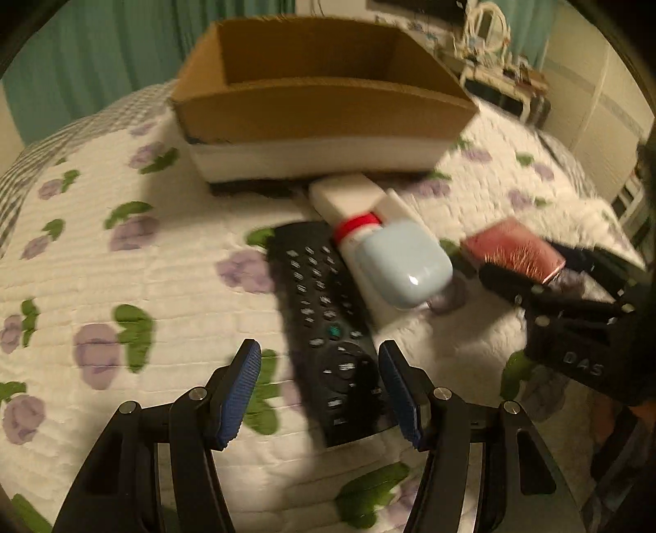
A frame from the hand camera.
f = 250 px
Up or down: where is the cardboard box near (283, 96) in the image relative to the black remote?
up
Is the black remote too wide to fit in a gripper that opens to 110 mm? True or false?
false
